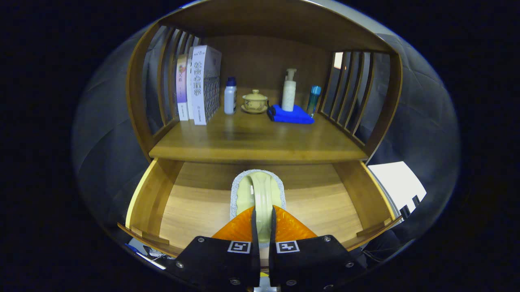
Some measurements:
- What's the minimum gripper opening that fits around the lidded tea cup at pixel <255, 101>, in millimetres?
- 74 millimetres
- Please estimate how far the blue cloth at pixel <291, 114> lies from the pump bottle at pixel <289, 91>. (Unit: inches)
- 4 inches
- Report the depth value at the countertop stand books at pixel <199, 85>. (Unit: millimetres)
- 248 millimetres
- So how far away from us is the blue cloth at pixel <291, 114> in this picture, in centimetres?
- 40 centimetres
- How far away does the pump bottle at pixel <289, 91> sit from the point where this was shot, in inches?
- 16 inches
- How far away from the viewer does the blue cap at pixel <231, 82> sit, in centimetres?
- 33 centimetres
